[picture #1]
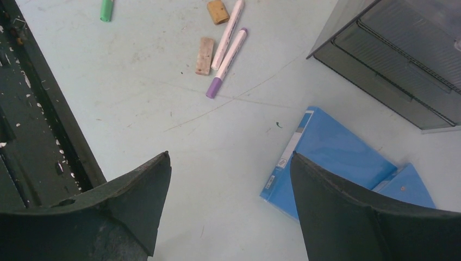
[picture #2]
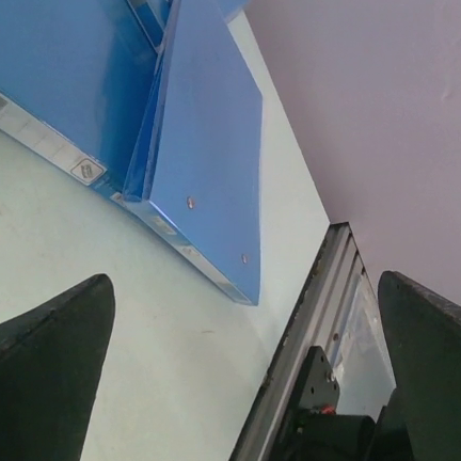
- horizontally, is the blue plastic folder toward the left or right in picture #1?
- Right.
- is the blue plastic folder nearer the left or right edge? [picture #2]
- Left.
